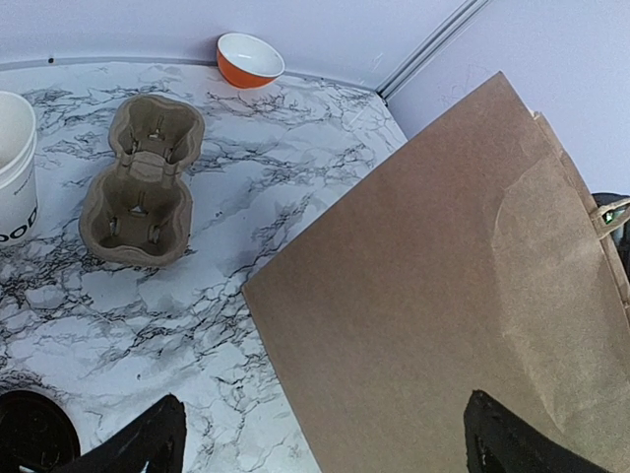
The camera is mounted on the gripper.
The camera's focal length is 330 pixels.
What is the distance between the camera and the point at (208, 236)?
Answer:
around 356 millimetres
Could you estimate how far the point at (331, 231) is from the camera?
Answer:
around 232 millimetres
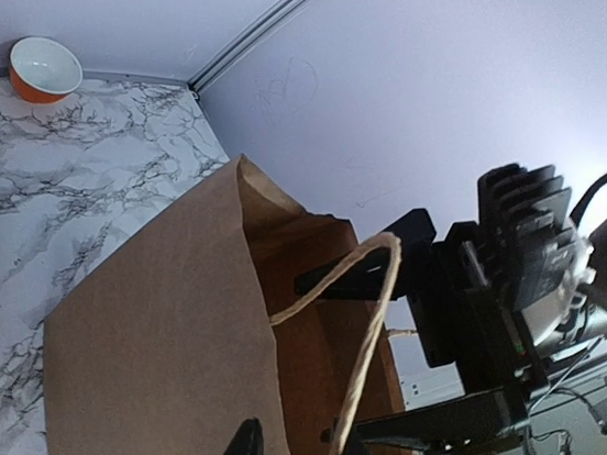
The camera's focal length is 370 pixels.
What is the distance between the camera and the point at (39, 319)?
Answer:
around 318 millimetres
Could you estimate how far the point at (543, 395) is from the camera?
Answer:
around 133 millimetres
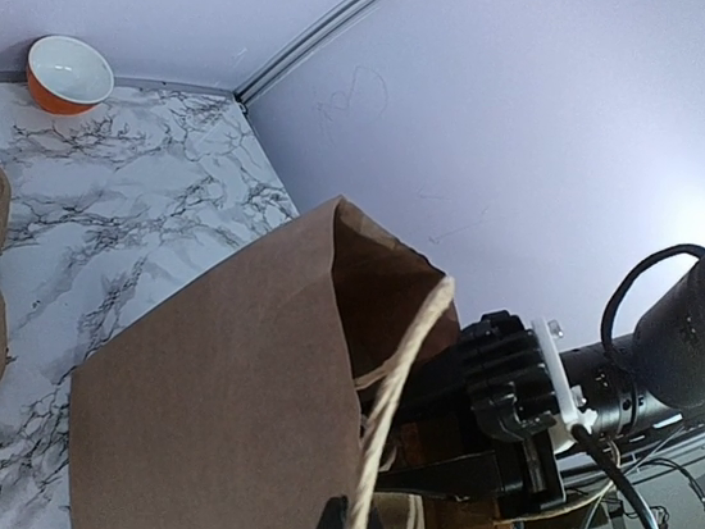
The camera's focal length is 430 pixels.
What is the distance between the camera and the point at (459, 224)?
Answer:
around 740 millimetres
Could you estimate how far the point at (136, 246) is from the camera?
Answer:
around 455 millimetres
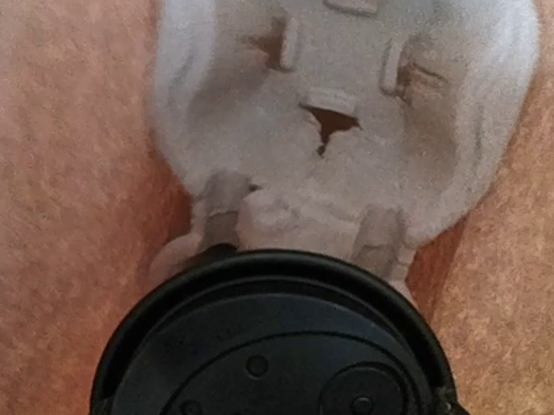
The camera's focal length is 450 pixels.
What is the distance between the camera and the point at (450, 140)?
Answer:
around 115 millimetres
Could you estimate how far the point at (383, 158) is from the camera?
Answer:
around 123 millimetres
